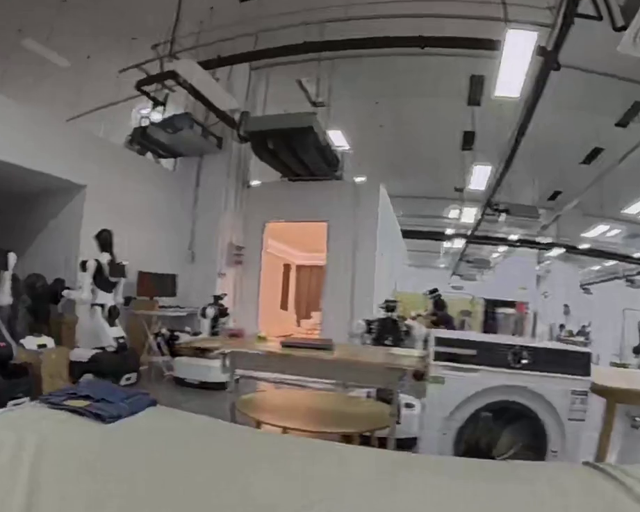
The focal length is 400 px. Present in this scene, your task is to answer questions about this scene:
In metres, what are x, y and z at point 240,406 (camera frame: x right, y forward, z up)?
(-0.360, 1.666, -0.671)

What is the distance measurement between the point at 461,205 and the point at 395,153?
2.018m

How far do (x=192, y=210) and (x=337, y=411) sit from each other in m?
5.425

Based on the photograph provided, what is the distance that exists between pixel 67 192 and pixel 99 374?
9.423ft

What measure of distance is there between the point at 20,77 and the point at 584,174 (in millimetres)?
11795

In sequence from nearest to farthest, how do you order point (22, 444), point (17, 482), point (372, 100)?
point (17, 482) → point (22, 444) → point (372, 100)

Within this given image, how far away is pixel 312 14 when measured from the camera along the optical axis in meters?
4.837

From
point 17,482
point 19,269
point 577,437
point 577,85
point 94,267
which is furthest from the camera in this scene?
point 577,85

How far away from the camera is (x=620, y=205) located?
7180 millimetres

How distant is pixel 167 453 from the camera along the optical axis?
688mm

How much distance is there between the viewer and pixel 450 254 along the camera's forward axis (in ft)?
28.012

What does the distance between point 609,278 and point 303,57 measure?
7499 mm

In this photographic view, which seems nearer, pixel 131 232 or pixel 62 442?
pixel 62 442

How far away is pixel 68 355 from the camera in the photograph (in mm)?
2740

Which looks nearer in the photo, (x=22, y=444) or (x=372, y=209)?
(x=22, y=444)

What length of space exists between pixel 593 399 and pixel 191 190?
642.2 centimetres

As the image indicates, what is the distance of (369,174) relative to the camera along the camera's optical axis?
9695 millimetres

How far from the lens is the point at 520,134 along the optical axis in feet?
17.288

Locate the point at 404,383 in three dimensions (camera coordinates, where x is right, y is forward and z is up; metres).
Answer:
(0.340, 1.489, -0.495)

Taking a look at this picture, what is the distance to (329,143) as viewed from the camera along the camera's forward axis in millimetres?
6138

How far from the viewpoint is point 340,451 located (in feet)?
2.733

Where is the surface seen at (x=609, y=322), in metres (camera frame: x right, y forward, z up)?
(5.527, 6.190, -0.941)
